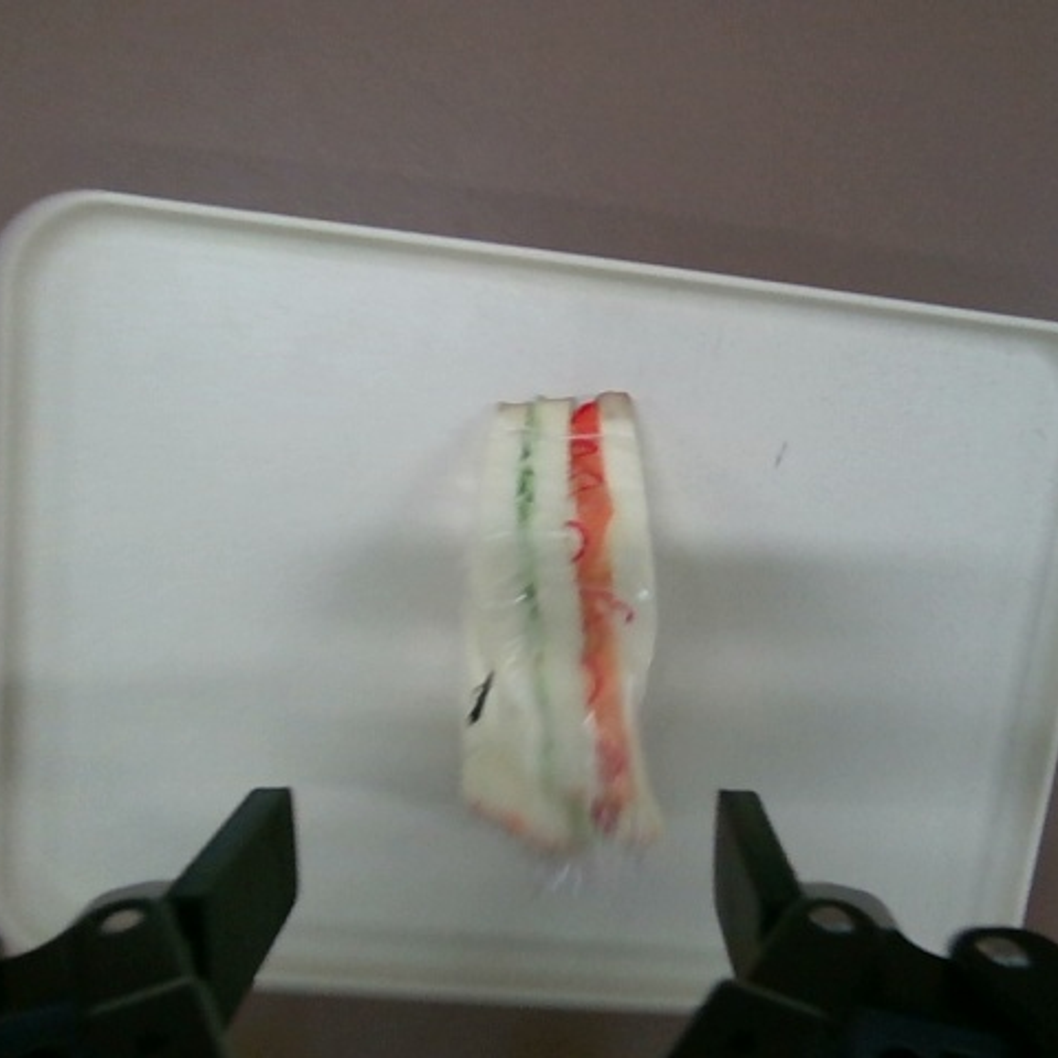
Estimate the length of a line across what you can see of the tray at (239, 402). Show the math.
Physical size ~ 27.0 cm
Edge pixels: (468, 997), (569, 256)
Size in pixels = sqrt((569 - 468)**2 + (997 - 256)**2) = 748 px
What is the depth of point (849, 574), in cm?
30.8
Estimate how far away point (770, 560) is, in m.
0.305
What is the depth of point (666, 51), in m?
0.277
